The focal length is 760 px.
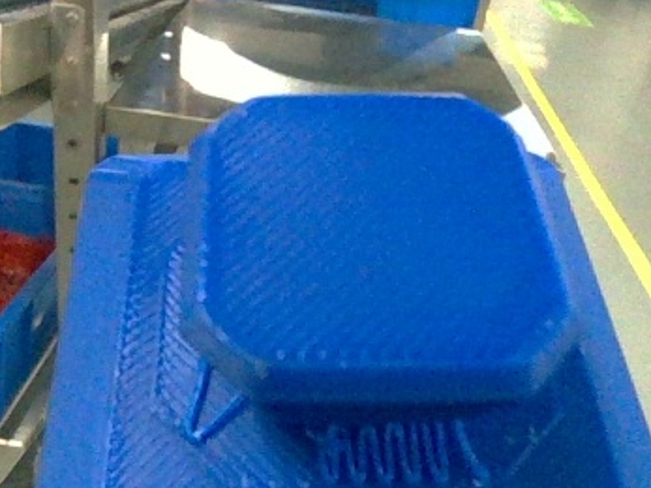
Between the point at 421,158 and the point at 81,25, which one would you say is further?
the point at 81,25

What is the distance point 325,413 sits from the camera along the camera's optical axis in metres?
0.06

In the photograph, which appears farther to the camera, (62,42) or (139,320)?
(62,42)

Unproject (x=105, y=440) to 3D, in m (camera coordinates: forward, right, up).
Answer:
(0.064, -0.019, -0.017)

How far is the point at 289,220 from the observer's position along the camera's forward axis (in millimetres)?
66

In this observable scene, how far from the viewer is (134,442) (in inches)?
2.53

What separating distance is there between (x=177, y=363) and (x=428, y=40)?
1332 millimetres

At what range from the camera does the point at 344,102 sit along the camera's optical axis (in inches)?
2.87

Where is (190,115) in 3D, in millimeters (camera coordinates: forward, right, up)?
(880, -160, 152)

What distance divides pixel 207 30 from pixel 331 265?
121.4 centimetres

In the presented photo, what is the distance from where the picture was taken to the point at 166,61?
1.04 m

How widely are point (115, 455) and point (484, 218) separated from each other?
37 mm

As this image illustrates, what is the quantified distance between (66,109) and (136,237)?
2.675ft

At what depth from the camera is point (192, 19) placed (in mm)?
1255

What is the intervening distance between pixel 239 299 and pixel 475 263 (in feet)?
0.06

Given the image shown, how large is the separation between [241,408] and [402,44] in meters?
1.29

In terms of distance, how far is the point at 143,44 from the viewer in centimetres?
109.4

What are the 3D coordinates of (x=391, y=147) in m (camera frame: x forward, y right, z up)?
(0.070, 0.006, 0.009)

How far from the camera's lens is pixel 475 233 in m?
0.07

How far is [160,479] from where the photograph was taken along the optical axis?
0.06 metres
